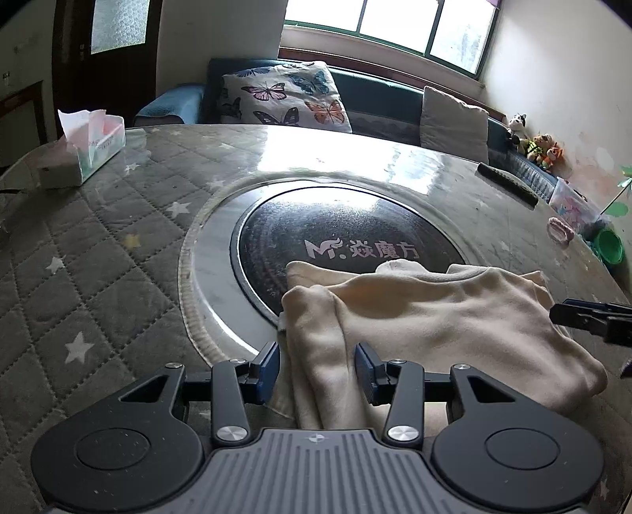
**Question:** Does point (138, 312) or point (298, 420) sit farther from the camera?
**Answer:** That would be point (138, 312).

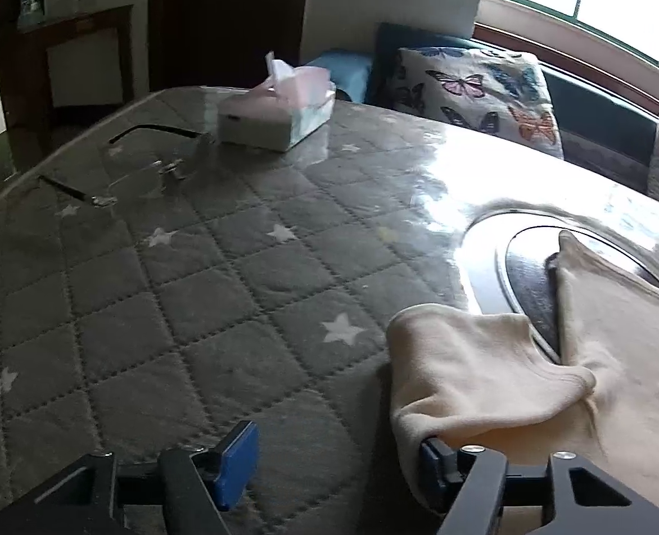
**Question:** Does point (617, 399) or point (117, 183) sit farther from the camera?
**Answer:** That would be point (117, 183).

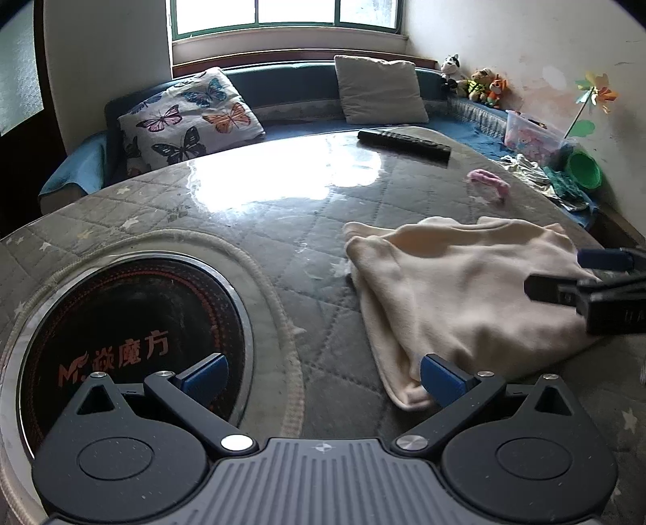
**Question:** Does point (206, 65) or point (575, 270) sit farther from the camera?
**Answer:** That would be point (206, 65).

